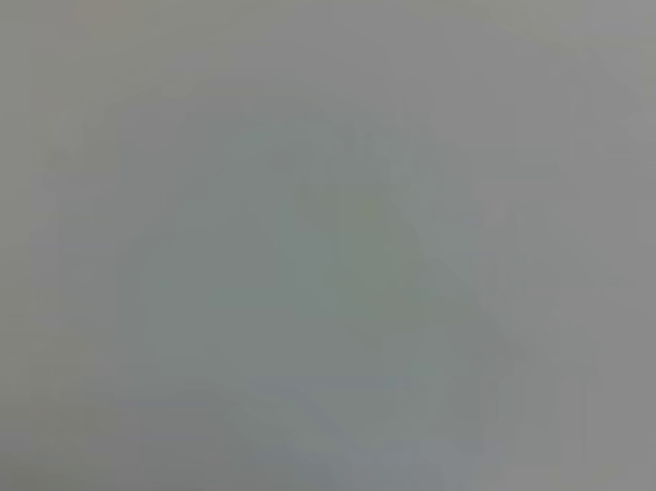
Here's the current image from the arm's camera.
Depth to the point at (61, 349), please. Use centimetres.
=> 36.6
Estimate depth: the point at (649, 223). Use centimetres.
=> 42.7
I wonder if the point at (201, 147) is further away from the camera than the point at (307, 470).
=> Yes
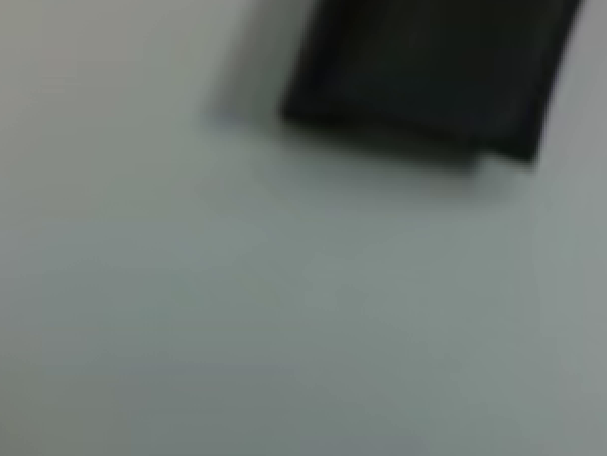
Depth to the point at (519, 386), please. Use centimetres.
=> 33.7
Estimate depth: the point at (315, 154). Use centimetres.
=> 35.5
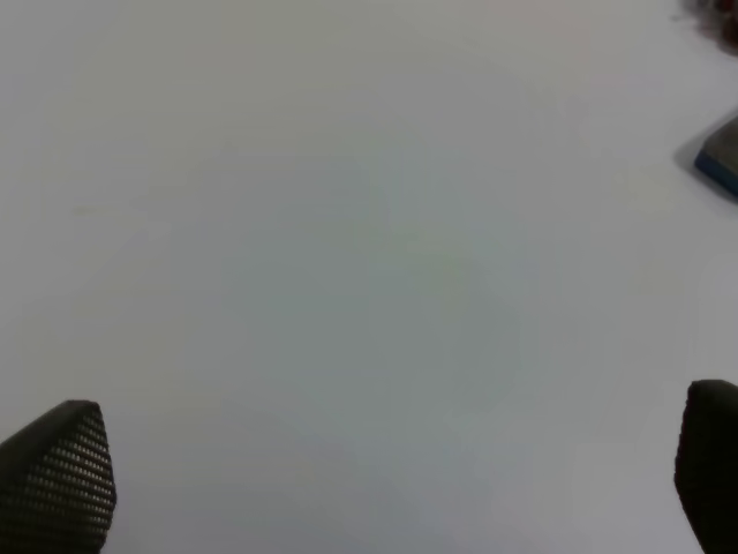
Depth to the point at (170, 372), please. Use centimetres.
=> 38.1
Estimate depth: the point at (333, 210). Use centimetres.
=> 44.9
